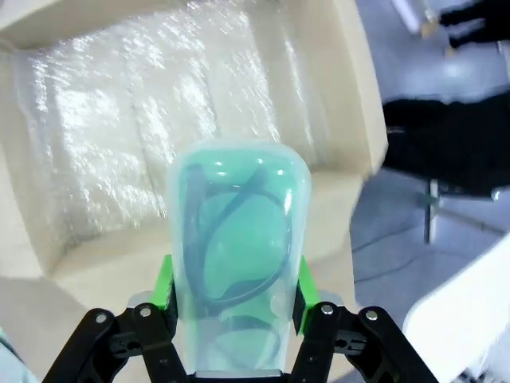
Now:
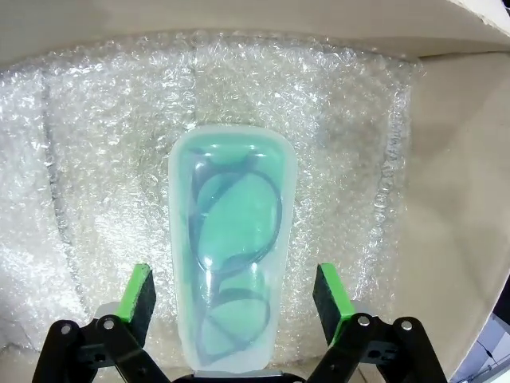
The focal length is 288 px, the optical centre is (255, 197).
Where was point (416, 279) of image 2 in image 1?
[325, 80]
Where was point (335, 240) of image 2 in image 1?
[278, 79]
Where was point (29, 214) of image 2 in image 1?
[114, 102]
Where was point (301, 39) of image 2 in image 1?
out of view
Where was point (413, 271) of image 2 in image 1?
[322, 77]
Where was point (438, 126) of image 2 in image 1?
[303, 13]
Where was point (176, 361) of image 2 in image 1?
hidden
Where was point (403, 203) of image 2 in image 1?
[304, 53]
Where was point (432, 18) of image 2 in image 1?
out of view
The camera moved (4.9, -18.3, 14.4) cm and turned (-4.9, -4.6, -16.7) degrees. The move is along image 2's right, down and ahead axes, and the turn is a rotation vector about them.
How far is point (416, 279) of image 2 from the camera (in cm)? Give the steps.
Same point in image 1: (325, 80)
Lens distortion: too large to triangulate
Estimated depth ≈ 15.3 cm
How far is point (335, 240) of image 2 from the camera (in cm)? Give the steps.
Same point in image 1: (278, 79)
Lens distortion: too large to triangulate
Estimated depth ≈ 17.6 cm
